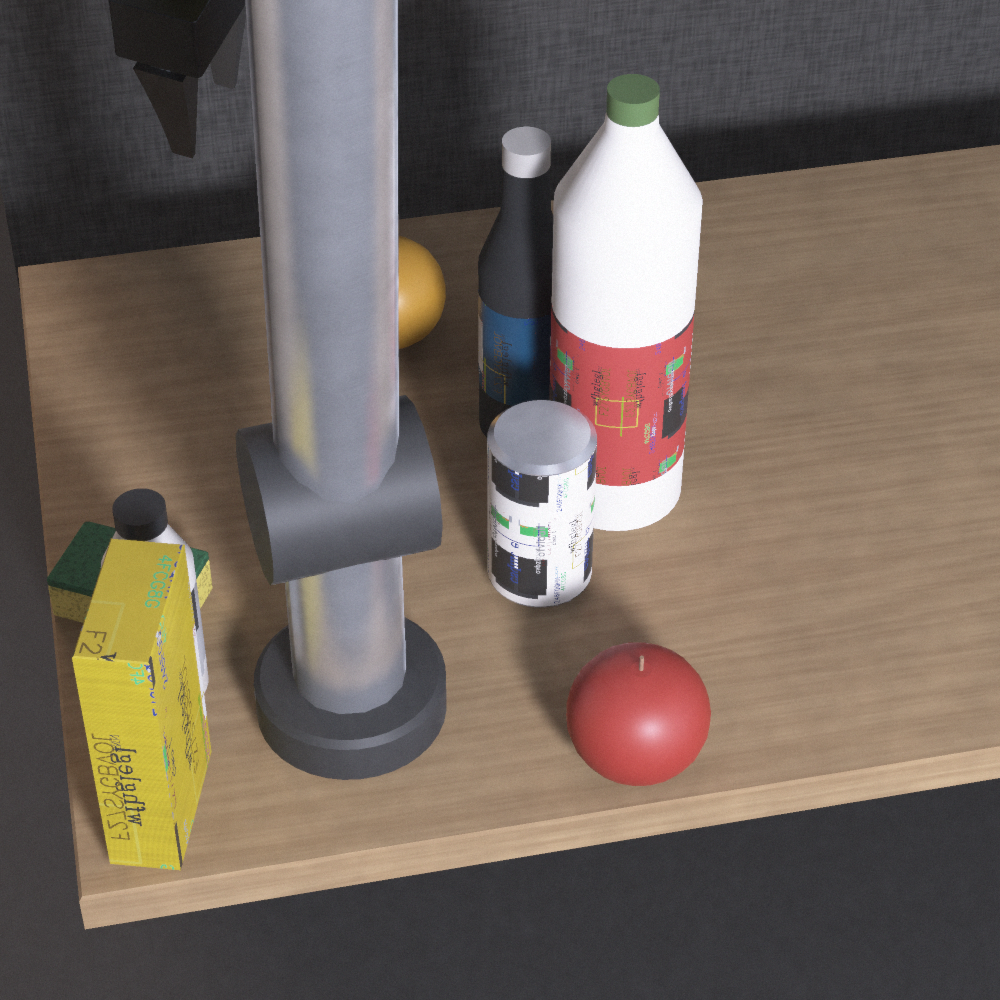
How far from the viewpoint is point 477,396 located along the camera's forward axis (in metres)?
1.63

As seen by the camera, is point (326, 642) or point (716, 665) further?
point (716, 665)

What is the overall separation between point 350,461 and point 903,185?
722mm

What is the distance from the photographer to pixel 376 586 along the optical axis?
131.5 centimetres

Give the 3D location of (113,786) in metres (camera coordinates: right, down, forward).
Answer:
(-0.210, 0.156, 1.294)

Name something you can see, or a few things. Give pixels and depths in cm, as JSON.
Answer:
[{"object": "bottle", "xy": [627, 303], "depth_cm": 140.5}]

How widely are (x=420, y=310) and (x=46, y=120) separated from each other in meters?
0.41

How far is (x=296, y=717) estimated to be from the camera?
4.517 ft

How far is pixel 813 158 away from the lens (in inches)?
80.02

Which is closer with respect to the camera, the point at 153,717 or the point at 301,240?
the point at 301,240

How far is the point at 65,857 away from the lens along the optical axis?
2199 millimetres

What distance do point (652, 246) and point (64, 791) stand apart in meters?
1.10

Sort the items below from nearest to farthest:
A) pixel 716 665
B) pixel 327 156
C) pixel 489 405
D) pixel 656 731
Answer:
1. pixel 327 156
2. pixel 656 731
3. pixel 716 665
4. pixel 489 405

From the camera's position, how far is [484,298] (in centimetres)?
151.8

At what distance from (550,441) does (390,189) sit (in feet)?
1.09

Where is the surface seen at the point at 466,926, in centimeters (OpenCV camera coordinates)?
(-3.0, 38.5, 214.4)

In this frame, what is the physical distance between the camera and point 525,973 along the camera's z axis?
2.11m

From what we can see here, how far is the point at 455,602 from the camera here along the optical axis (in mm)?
1491
